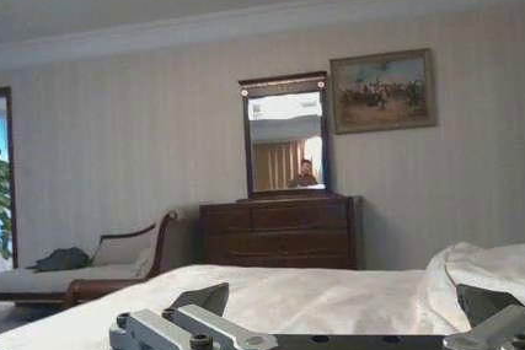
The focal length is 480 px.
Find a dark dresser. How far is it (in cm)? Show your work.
Location: (311, 231)
Endpoints: (203, 231), (358, 231)
Apparent size = 358 − 203 = 155 px
Physical size ≈ 114.3 cm
Depth = focal length × physical size / apparent size = 480 × 114.3 / 155 = 354.0 cm
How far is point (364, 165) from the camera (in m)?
3.814
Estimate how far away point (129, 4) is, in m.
3.747
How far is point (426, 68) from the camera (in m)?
3.721
